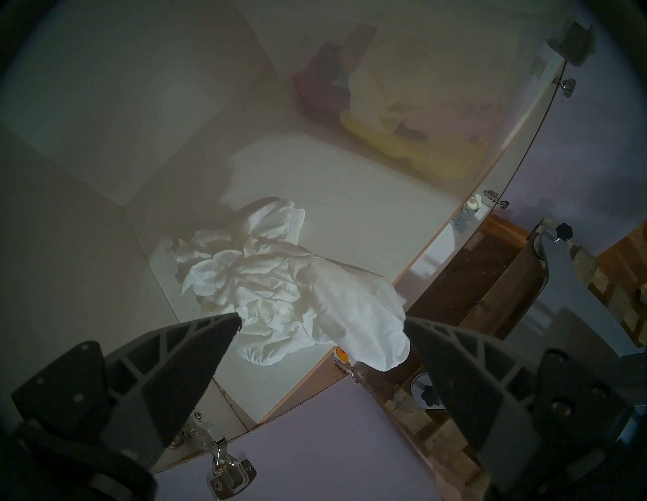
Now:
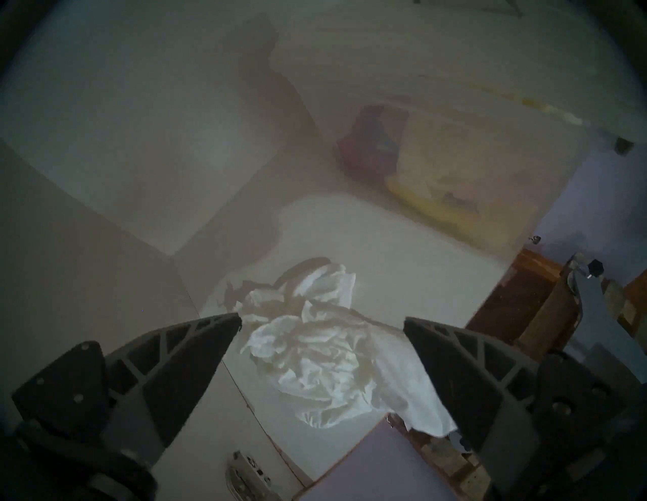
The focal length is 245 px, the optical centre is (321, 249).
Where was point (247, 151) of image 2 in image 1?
[203, 93]
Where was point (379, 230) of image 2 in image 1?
[333, 169]
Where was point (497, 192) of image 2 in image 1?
[446, 113]
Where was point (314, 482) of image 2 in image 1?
[256, 424]
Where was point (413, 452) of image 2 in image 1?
[377, 408]
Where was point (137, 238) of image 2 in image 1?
[88, 186]
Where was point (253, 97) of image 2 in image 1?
[210, 36]
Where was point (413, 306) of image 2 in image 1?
[362, 242]
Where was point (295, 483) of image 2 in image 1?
[236, 425]
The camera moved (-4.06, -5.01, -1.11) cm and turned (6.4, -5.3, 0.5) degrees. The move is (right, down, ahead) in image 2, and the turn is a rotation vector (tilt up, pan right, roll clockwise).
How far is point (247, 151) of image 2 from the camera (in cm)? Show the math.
Same point in image 1: (203, 93)
Lens distortion: too large to triangulate
Depth by eye ≈ 53.4 cm
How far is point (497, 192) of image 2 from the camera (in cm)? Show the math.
Same point in image 1: (446, 113)
Lens distortion: too large to triangulate
Depth by eye ≈ 23.6 cm
